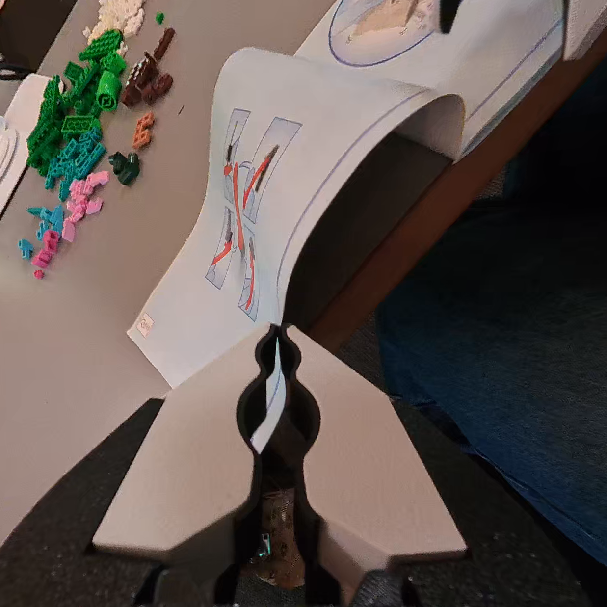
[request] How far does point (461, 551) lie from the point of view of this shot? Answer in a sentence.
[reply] Seen from the camera, point (461, 551) lies at a depth of 2.4 inches.
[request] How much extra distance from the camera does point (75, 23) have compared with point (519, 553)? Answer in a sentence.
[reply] The offset in depth of point (75, 23) relative to point (519, 553) is 17.4 inches.
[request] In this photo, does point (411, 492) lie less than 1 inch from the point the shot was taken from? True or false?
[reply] False
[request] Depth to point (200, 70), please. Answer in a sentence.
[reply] The depth at point (200, 70) is 11.7 inches.
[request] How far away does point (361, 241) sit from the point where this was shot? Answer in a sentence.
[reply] From where the picture was taken, point (361, 241) is about 6.8 inches away.
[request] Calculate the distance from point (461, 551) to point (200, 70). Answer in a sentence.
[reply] Measured in 3D, the distance from point (461, 551) to point (200, 70) is 12.7 inches.
